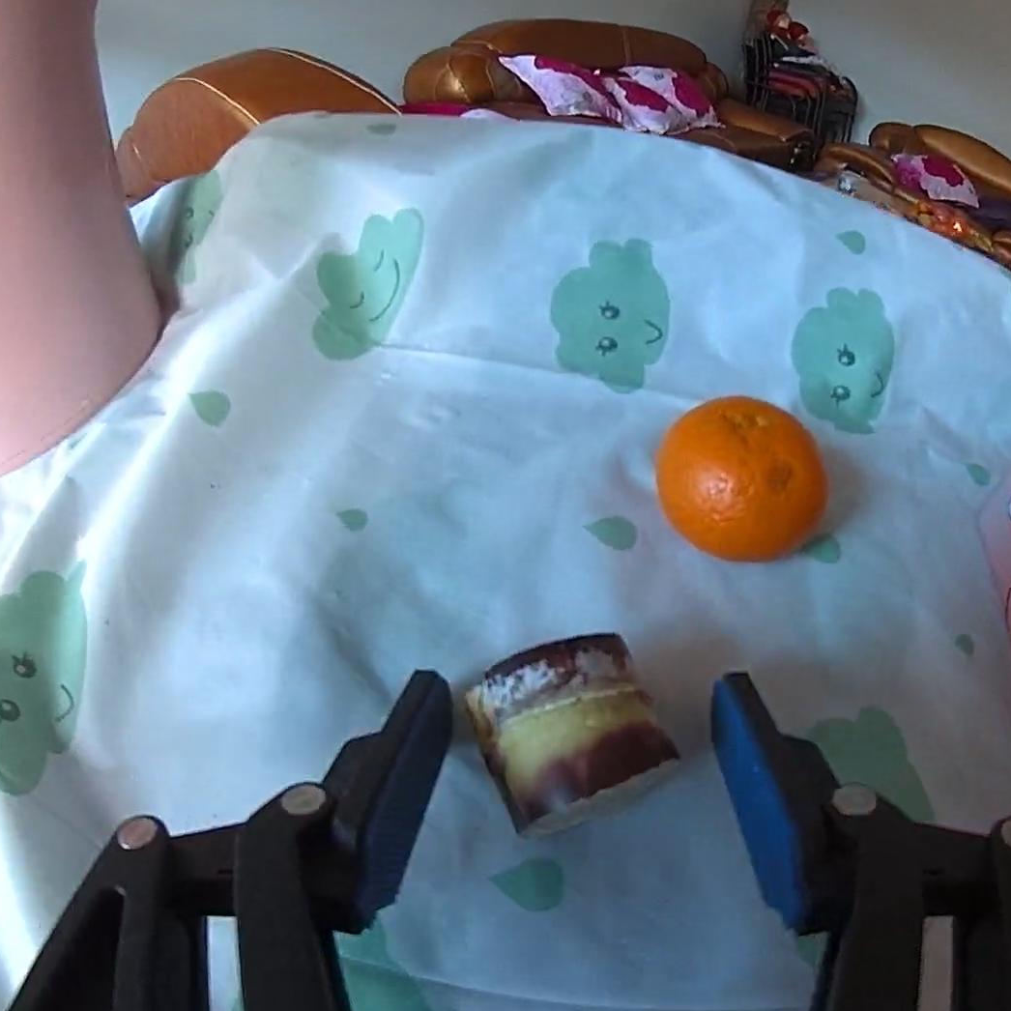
[request] Between the loose orange near 742,478 and the small round cake near 574,732, which one has the shorter length in reality?
A: the small round cake B: the loose orange
[reply] A: the small round cake
[request] Seen in the photo, is the small round cake near 574,732 positioned left or right of the loose orange near 742,478?
A: left B: right
[reply] A: left
[request] In comparison to the small round cake near 574,732, how is the loose orange near 742,478 placed relative to the camera: closer or farther?
A: closer B: farther
[reply] B: farther
[request] In the image, to move the small round cake near 574,732 to the loose orange near 742,478, is the direction down or up?
A: down B: up
[reply] B: up
